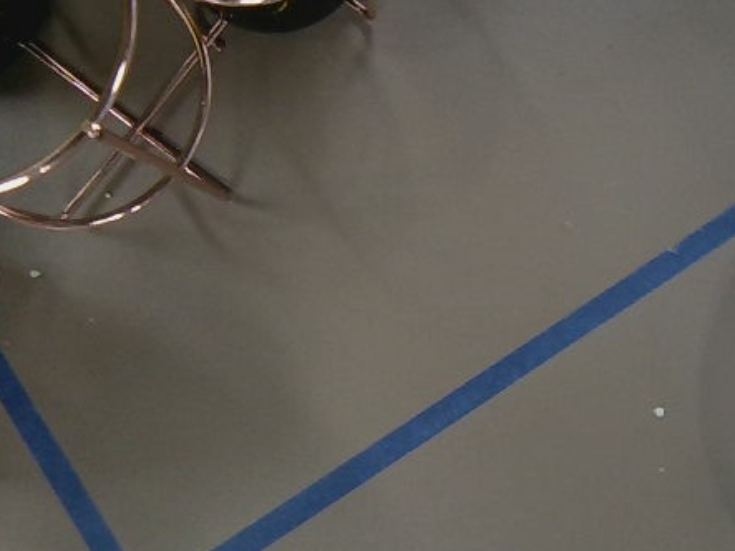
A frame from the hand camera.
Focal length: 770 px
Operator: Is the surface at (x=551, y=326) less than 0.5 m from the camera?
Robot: Yes
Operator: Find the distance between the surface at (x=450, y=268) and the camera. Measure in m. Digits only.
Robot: 0.286
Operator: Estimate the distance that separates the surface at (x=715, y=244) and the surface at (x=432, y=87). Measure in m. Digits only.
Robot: 0.122
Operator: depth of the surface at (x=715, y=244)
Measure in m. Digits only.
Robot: 0.278
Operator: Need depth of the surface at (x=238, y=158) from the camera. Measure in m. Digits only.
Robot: 0.294
